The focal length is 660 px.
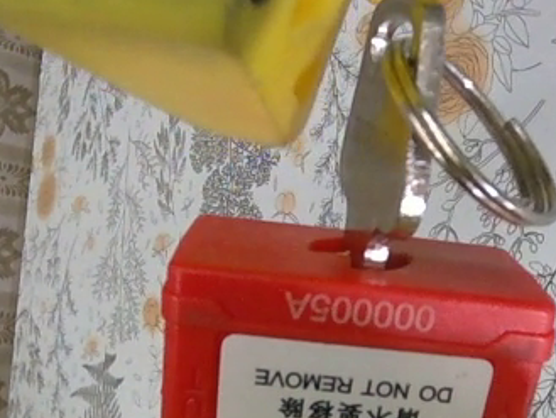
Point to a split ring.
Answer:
(480, 151)

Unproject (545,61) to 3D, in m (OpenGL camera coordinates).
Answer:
(0.101, 0.055, -0.250)

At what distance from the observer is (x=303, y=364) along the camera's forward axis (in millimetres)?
62

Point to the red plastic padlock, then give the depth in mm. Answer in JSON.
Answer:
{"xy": [357, 413], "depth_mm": 63}

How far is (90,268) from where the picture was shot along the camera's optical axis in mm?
498

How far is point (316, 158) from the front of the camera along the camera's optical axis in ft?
1.098

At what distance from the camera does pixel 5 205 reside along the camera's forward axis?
2.099ft

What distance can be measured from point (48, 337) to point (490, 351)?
52.1 centimetres

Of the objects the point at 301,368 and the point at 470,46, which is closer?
the point at 301,368

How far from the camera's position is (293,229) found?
76 millimetres

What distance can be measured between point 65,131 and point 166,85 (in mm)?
541

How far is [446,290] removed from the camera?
6.2 centimetres

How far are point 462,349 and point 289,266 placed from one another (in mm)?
18

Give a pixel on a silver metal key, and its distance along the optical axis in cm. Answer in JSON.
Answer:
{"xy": [382, 126], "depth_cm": 6.7}

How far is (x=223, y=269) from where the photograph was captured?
0.062 m

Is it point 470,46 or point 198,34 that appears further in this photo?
point 470,46

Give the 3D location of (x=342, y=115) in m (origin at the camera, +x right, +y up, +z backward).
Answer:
(0.032, 0.045, -0.327)

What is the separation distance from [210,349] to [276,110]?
0.92 inches

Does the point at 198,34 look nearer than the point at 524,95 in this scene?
Yes

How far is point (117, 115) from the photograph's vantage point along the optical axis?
50.6cm
